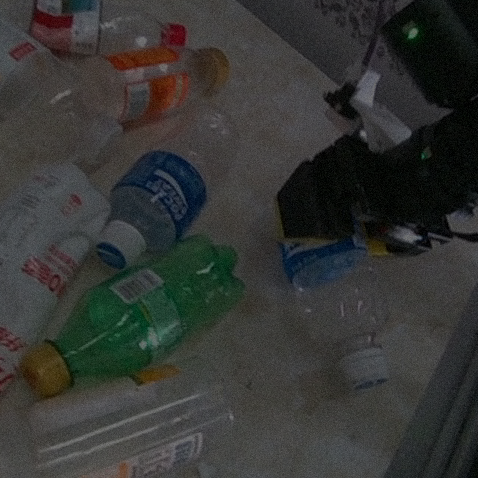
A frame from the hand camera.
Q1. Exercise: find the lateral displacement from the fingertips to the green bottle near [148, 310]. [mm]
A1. That's 28 millimetres left.

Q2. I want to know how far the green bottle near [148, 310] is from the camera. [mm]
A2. Maybe 358 millimetres.

